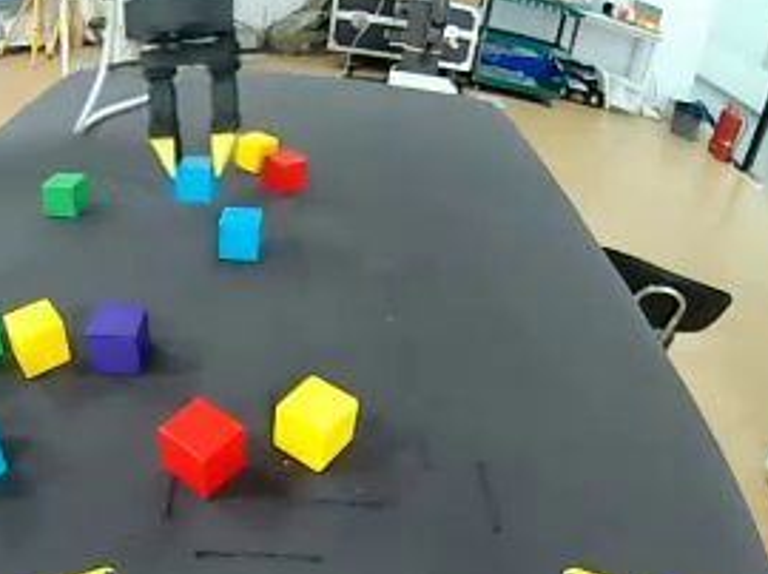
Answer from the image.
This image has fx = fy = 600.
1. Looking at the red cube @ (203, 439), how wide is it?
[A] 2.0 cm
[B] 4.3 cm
B
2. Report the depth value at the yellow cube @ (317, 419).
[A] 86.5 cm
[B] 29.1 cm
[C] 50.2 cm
B
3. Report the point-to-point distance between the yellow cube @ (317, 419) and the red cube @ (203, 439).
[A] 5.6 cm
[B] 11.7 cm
A
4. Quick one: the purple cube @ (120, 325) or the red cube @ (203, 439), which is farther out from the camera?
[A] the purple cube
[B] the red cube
A
